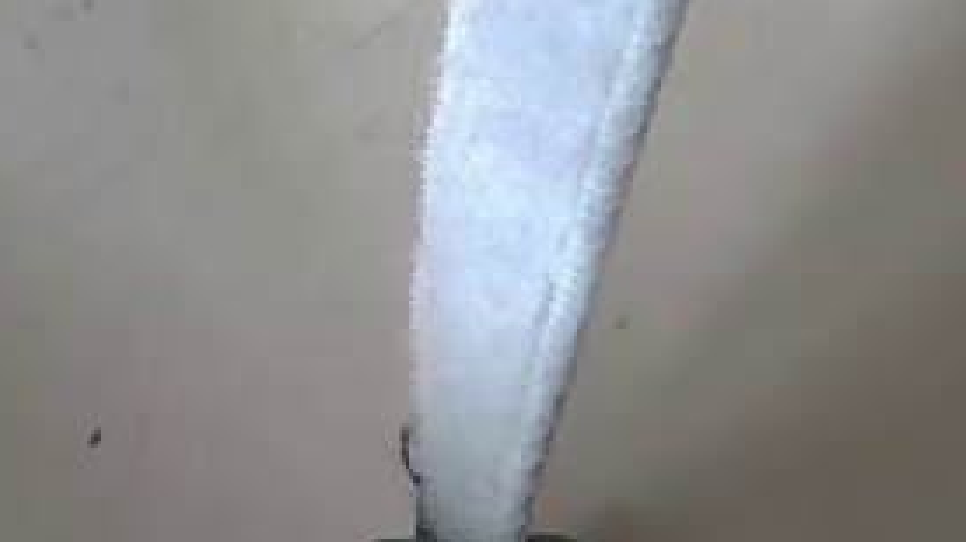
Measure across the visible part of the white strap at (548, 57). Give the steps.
True size ≈ 1.4 cm
Endpoints: (446, 26), (654, 89)
Size in the image = √((654 − 446)² + (89 − 26)²) = 217 px
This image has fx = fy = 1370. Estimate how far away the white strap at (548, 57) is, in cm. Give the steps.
Distance from the camera = focal length × true size / size in the image = 1370 × 1.4 / 217 = 8.8 cm
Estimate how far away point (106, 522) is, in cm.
14.4
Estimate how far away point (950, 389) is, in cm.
8.9
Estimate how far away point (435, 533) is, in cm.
10.0
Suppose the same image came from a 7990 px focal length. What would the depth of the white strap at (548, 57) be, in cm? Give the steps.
Distance from the camera = focal length × true size / size in the image = 7990 × 1.4 / 217 = 51.5 cm
